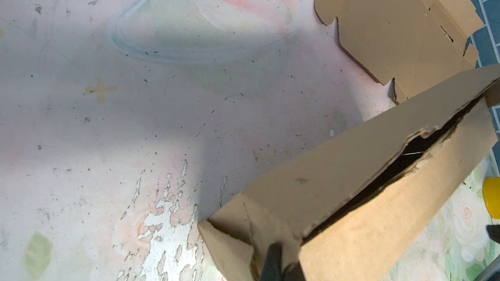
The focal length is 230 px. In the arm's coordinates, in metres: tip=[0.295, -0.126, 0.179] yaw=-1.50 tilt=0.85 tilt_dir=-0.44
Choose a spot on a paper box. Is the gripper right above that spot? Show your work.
Paper box: at (383, 196)
Going straight down, the gripper lands at: (256, 243)
Error right in the image ≈ 0.075 m
Error up in the image ≈ 0.018 m
Image right, in the arm's axes = (cos(yaw), sin(yaw)) = (cos(-1.50), sin(-1.50)) = (0.071, -0.997)
Image up, in the arm's axes = (-sin(yaw), cos(yaw)) = (0.997, 0.071)
Move = error right · image right + error up · image up = 0.075 · (0.071, -0.997) + 0.018 · (0.997, 0.071) = (0.023, -0.073) m
New position = tip + move = (0.295, -0.126) + (0.023, -0.073) = (0.318, -0.199) m
Distance to move = √(0.023² + (-0.073)²) = 0.077 m
Lined up (within 0.02 m)? 0.077 ≥ 0.02, so no
